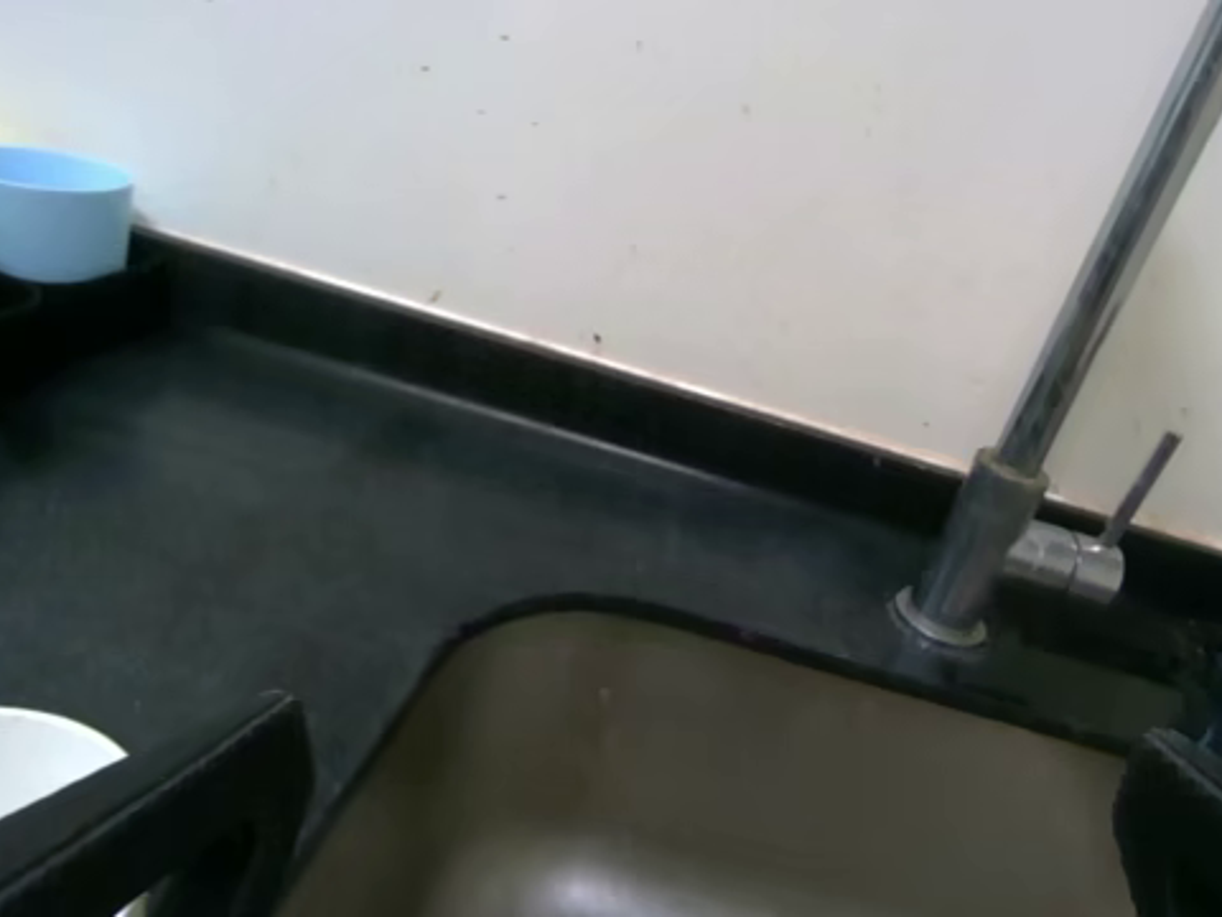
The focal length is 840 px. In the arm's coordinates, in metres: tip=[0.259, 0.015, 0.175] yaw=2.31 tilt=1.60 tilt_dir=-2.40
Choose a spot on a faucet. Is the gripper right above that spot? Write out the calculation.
Faucet: at (1101, 329)
Going straight down, the gripper lands: below the picture
Gap right in the picture ≈ 0.176 m
Gap up in the picture ≈ 0.300 m
Picture right, in the arm's axes = (cos(yaw), sin(yaw)) = (cos(2.31), sin(2.31)) = (-0.674, 0.739)
Picture up, in the arm's axes = (-sin(yaw), cos(yaw)) = (-0.739, -0.674)
Move = gap right * picture right + gap up * picture up = 0.176 * (-0.674, 0.739) + 0.300 * (-0.739, -0.674) = (-0.340, -0.072) m
New position = tip + move = (0.259, 0.015) + (-0.340, -0.072) = (-0.081, -0.057) m
Distance to move = sqrt((-0.340)^2 + (-0.072)^2) = 0.348 m
Lined up (within 0.02 m)? 0.348 >= 0.02, so no
